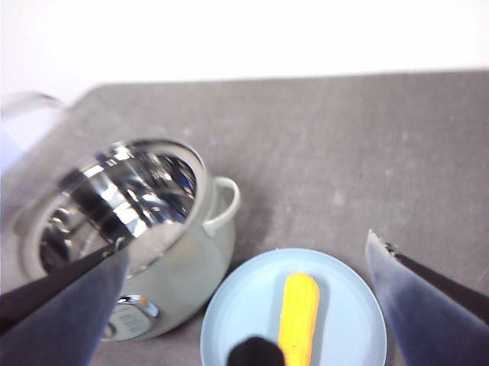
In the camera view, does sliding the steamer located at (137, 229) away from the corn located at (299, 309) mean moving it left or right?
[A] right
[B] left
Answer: [B]
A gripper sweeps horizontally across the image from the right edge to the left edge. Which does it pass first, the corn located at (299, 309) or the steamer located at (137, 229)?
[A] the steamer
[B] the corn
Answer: [B]
